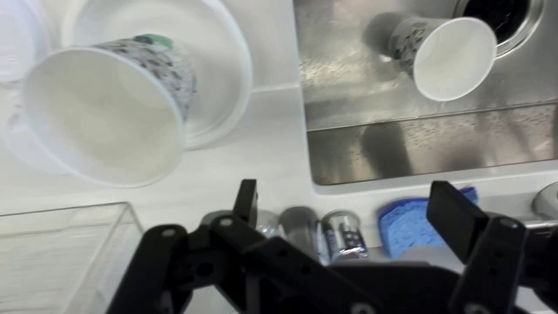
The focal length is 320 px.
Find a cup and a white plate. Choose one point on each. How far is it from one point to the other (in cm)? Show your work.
Cup: at (442, 48), depth ≈ 35.8 cm
White plate: at (196, 22), depth ≈ 25.1 cm
Offset across the image ≈ 24.7 cm
Depth offset = 35.8 - 25.1 = 10.7 cm
Total distance = sqrt(offset across the image^2 + depth offset^2) = sqrt(24.7^2 + 10.7^2) = 26.9 cm
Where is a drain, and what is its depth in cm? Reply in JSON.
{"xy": [512, 15], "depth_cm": 43.6}
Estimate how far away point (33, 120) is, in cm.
18.3
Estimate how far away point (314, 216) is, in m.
0.361
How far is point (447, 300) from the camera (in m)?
0.082
